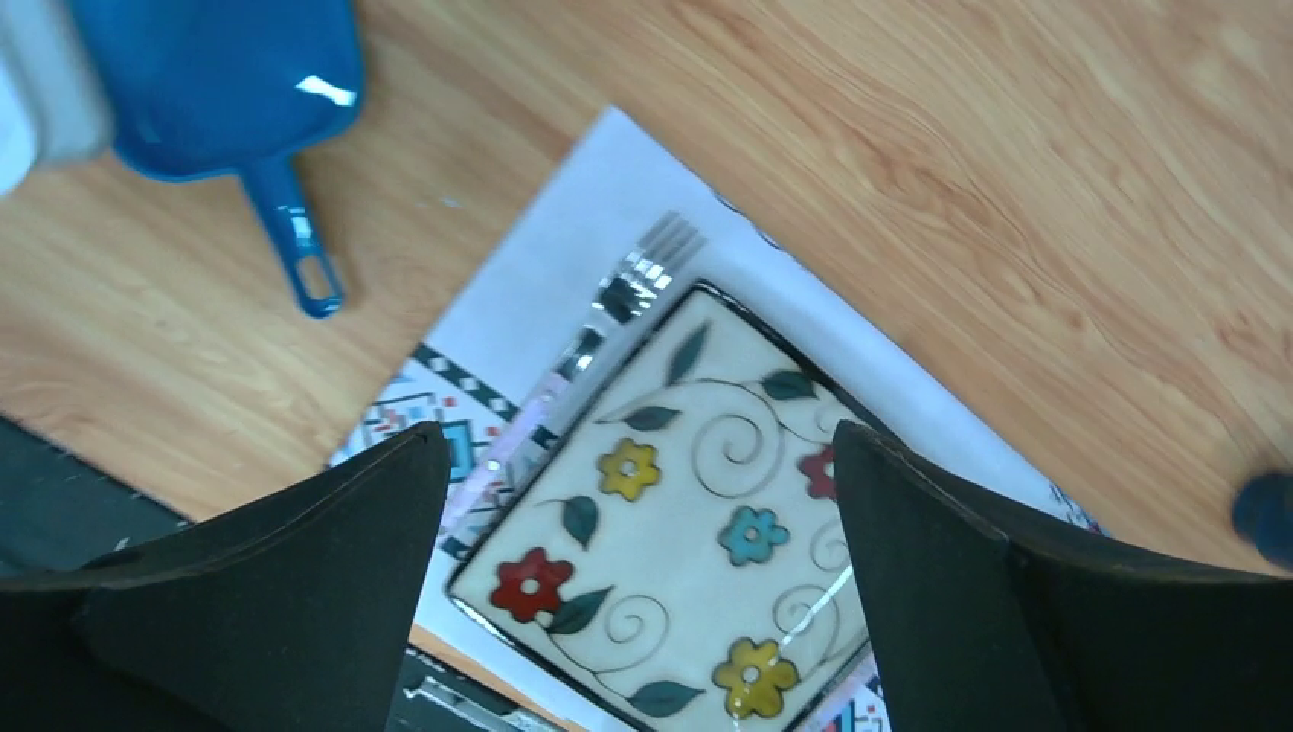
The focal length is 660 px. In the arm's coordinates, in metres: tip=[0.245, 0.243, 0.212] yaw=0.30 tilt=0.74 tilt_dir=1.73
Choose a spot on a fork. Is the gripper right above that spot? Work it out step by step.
Fork: pixel (630, 288)
Where the gripper would land: (585, 344)
Gap right in the image: about 0.023 m
Gap up in the image: about 0.027 m
Image right, in the arm's axes = (cos(yaw), sin(yaw)) = (cos(0.30), sin(0.30)) = (0.955, 0.296)
Image up, in the arm's axes = (-sin(yaw), cos(yaw)) = (-0.296, 0.955)
Move = gap right * image right + gap up * image up = 0.023 * (0.955, 0.296) + 0.027 * (-0.296, 0.955) = (0.014, 0.033) m
Target = tip + move = (0.245, 0.243) + (0.014, 0.033) = (0.259, 0.276) m
Length of the move = sqrt(0.014^2 + 0.033^2) = 0.036 m
Lined up (within 0.02 m)? 0.036 >= 0.02, so no
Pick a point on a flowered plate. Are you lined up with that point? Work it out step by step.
Flowered plate: pixel (657, 572)
Where the gripper would land: (585, 344)
Gap right in the image: about 0.037 m
Gap up in the image: about -0.125 m
Image right, in the arm's axes = (cos(yaw), sin(yaw)) = (cos(0.30), sin(0.30)) = (0.955, 0.296)
Image up, in the arm's axes = (-sin(yaw), cos(yaw)) = (-0.296, 0.955)
Move = gap right * image right + gap up * image up = 0.037 * (0.955, 0.296) + (-0.125) * (-0.296, 0.955) = (0.072, -0.108) m
Target = tip + move = (0.245, 0.243) + (0.072, -0.108) = (0.317, 0.135) m
Length of the move = sqrt(0.072^2 + (-0.108)^2) = 0.130 m
Lined up (within 0.02 m)? 0.130 >= 0.02, so no
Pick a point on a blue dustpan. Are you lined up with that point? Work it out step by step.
Blue dustpan: pixel (231, 75)
Where the gripper would land: (585, 344)
Gap right in the image: about -0.162 m
Gap up in the image: about 0.130 m
Image right, in the arm's axes = (cos(yaw), sin(yaw)) = (cos(0.30), sin(0.30)) = (0.955, 0.296)
Image up, in the arm's axes = (-sin(yaw), cos(yaw)) = (-0.296, 0.955)
Move = gap right * image right + gap up * image up = -0.162 * (0.955, 0.296) + 0.130 * (-0.296, 0.955) = (-0.193, 0.076) m
Target = tip + move = (0.245, 0.243) + (-0.193, 0.076) = (0.052, 0.319) m
Length of the move = sqrt((-0.193)^2 + 0.076^2) = 0.207 m
Lined up (within 0.02 m)? 0.207 >= 0.02, so no
